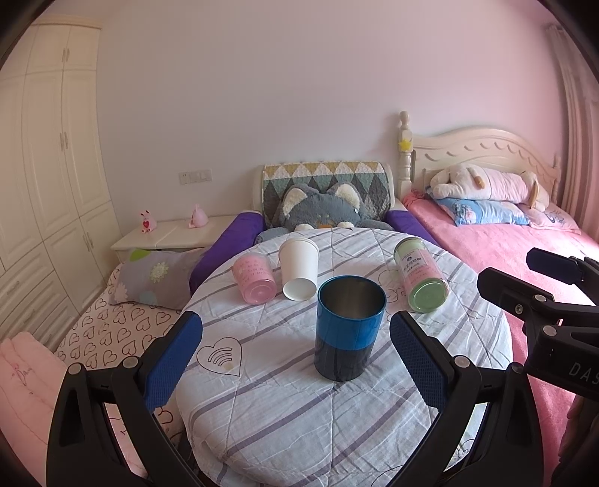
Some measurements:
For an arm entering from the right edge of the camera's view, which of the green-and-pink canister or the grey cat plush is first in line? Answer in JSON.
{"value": "the green-and-pink canister"}
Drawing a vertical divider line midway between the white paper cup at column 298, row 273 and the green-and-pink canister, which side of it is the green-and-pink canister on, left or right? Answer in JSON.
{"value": "right"}
